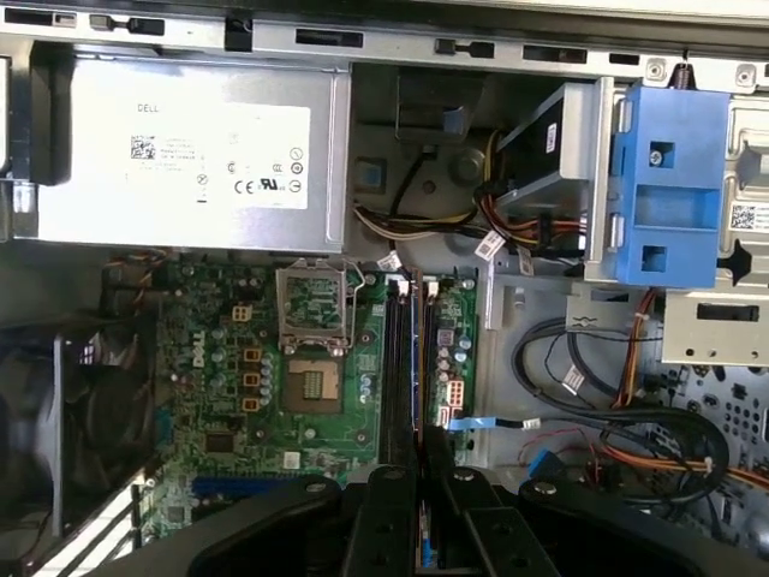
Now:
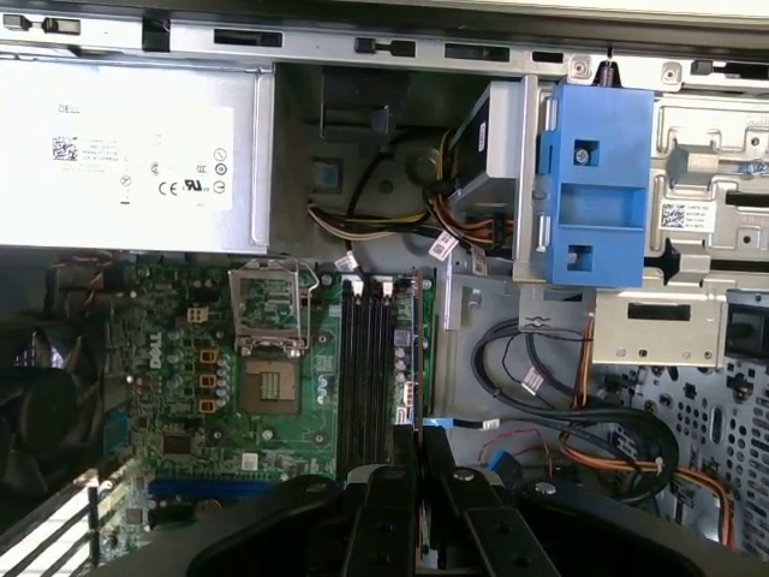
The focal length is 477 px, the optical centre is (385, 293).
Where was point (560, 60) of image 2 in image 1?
[636, 62]
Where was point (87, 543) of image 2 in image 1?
[130, 541]
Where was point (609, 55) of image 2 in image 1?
[685, 58]
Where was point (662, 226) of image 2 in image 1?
[732, 227]
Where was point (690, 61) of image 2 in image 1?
[764, 64]
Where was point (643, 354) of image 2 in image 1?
[712, 354]
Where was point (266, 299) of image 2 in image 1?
[309, 299]
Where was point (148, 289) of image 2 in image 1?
[192, 287]
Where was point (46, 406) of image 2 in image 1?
[107, 404]
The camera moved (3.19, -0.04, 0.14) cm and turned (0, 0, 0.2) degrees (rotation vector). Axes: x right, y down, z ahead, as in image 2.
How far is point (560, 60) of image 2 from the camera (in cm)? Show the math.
Match in image 1: (636, 62)
Lens distortion: small
Corrected for the turn = (636, 62) rotated by (0, 0, -0.2) degrees = (635, 61)
Shift in x = 635 - 560 = 75 px
Pixels from centre = 635 - 385 = 250 px
Depth = (focal length · move right - pixels from centre · move ahead) / shift = (477 · 3.19 - 250 · 0.14) / 75 = (1521.63 - 35) / 75 = 1486.63 / 75 = 19.8 cm
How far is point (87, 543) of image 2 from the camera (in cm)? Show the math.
Match in image 1: (130, 541)
Lens distortion: small
Corrected for the turn = (130, 541) rotated by (0, 0, -0.2) degrees = (131, 542)
Shift in x = 131 - 87 = 44 px
Pixels from centre = 131 - 385 = -254 px
Depth = (focal length · move right - pixels from centre · move ahead) / shift = (477 · 3.19 - (-254) · 0.14) / 44 = (1521.63 - (-35.56)) / 44 = 1557.19 / 44 = 35.4 cm
